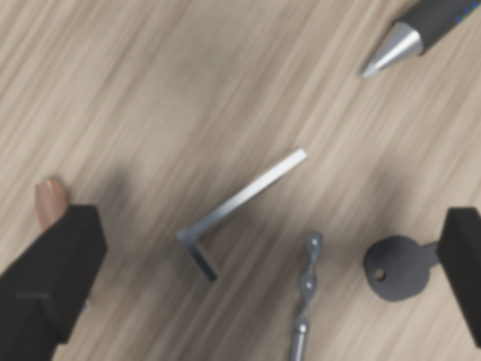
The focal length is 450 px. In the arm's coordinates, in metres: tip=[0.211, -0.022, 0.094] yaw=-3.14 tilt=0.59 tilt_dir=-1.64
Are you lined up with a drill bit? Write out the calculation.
Drill bit: at (306, 299)
Spot straight below the gripper: (265, 210)
Gap right in the image: about 0.014 m
Gap up in the image: about -0.030 m
Image right, in the arm's axes = (cos(yaw), sin(yaw)) = (cos(-3.14), sin(-3.14)) = (-1.000, -0.002)
Image up, in the arm's axes = (-sin(yaw), cos(yaw)) = (0.002, -1.000)
Move = gap right * image right + gap up * image up = 0.014 * (-1.000, -0.002) + (-0.030) * (0.002, -1.000) = (-0.014, 0.030) m
Goal = tip + move = (0.211, -0.022) + (-0.014, 0.030) = (0.197, 0.008) m
Distance to move = sqrt((-0.014)^2 + 0.030^2) = 0.033 m
Lined up (within 0.02 m)? 0.033 >= 0.02, so no
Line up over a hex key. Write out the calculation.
Hex key: at (229, 208)
Spot straight below the gripper: (265, 210)
Gap right in the image: about -0.012 m
Gap up in the image: about 0.001 m
Image right, in the arm's axes = (cos(yaw), sin(yaw)) = (cos(-3.14), sin(-3.14)) = (-1.000, -0.002)
Image up, in the arm's axes = (-sin(yaw), cos(yaw)) = (0.002, -1.000)
Move = gap right * image right + gap up * image up = -0.012 * (-1.000, -0.002) + 0.001 * (0.002, -1.000) = (0.012, -0.001) m
Goal = tip + move = (0.211, -0.022) + (0.012, -0.001) = (0.223, -0.023) m
Distance to move = sqrt(0.012^2 + (-0.001)^2) = 0.012 m
Lined up to begin with (within 0.02 m)? 0.012 < 0.02, so yes
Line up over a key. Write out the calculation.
Key: at (407, 264)
Spot straight below the gripper: (265, 210)
Gap right in the image: about 0.049 m
Gap up in the image: about -0.018 m
Image right, in the arm's axes = (cos(yaw), sin(yaw)) = (cos(-3.14), sin(-3.14)) = (-1.000, -0.002)
Image up, in the arm's axes = (-sin(yaw), cos(yaw)) = (0.002, -1.000)
Move = gap right * image right + gap up * image up = 0.049 * (-1.000, -0.002) + (-0.018) * (0.002, -1.000) = (-0.049, 0.018) m
Goal = tip + move = (0.211, -0.022) + (-0.049, 0.018) = (0.162, -0.004) m
Distance to move = sqrt((-0.049)^2 + 0.018^2) = 0.052 m
Lined up to begin with (within 0.02 m)? 0.052 >= 0.02, so no
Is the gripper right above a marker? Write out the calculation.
Marker: at (445, 7)
Spot straight below the gripper: (265, 210)
Gap right in the image: about 0.057 m
Gap up in the image: about 0.066 m
Image right, in the arm's axes = (cos(yaw), sin(yaw)) = (cos(-3.14), sin(-3.14)) = (-1.000, -0.002)
Image up, in the arm's axes = (-sin(yaw), cos(yaw)) = (0.002, -1.000)
Move = gap right * image right + gap up * image up = 0.057 * (-1.000, -0.002) + 0.066 * (0.002, -1.000) = (-0.057, -0.066) m
Goal = tip + move = (0.211, -0.022) + (-0.057, -0.066) = (0.154, -0.088) m
Distance to move = sqrt((-0.057)^2 + (-0.066)^2) = 0.087 m
Lined up (within 0.02 m)? 0.087 >= 0.02, so no
